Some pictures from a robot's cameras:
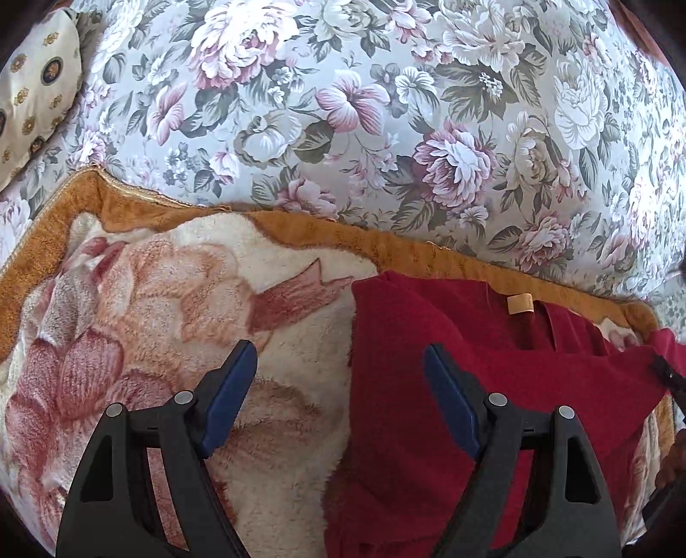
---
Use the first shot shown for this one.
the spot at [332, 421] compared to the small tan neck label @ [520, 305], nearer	the spot at [332, 421]
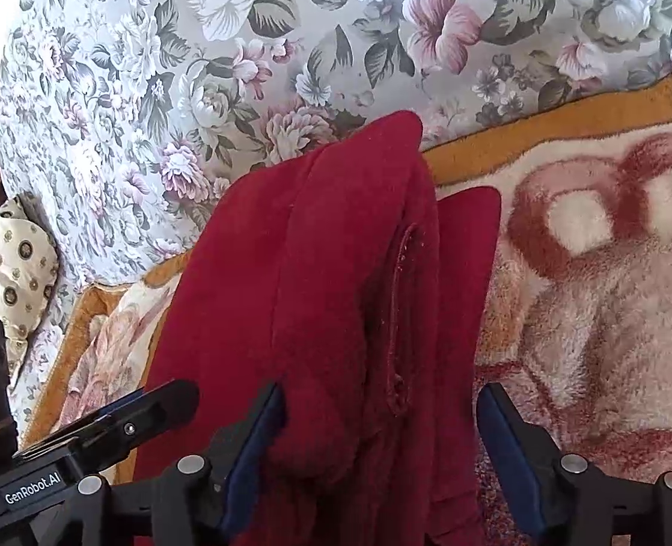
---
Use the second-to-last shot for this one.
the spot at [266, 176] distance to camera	0.241 metres
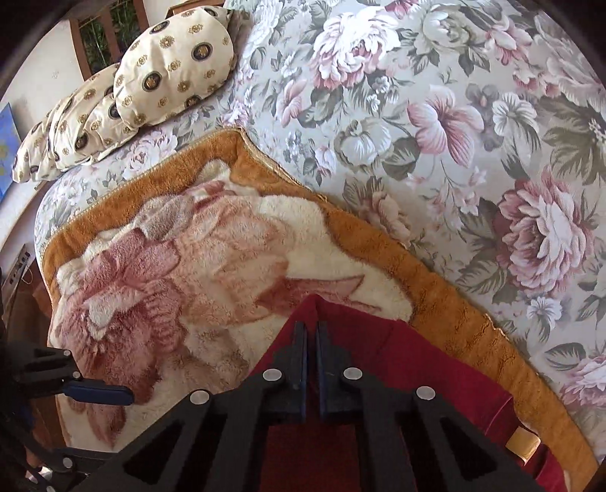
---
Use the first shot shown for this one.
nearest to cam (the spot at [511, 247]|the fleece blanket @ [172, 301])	the fleece blanket @ [172, 301]
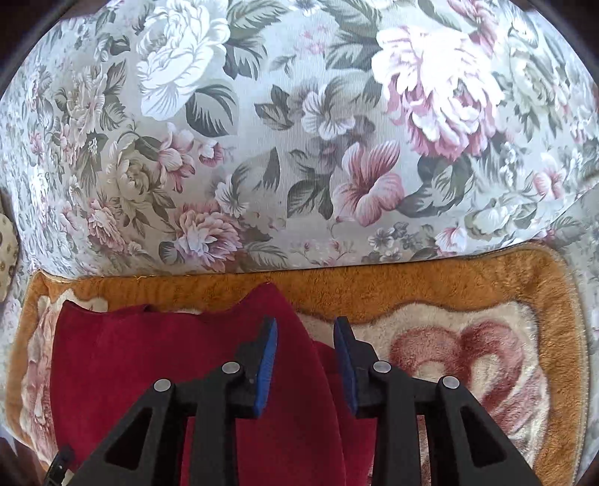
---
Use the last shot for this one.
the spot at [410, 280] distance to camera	0.199 metres
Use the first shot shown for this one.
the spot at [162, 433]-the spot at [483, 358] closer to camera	the spot at [162, 433]
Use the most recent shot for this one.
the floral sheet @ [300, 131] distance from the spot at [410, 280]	0.161 metres
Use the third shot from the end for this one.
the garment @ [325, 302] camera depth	0.118 metres
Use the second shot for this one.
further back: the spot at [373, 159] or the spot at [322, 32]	the spot at [322, 32]
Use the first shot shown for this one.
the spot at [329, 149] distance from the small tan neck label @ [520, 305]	0.233 metres
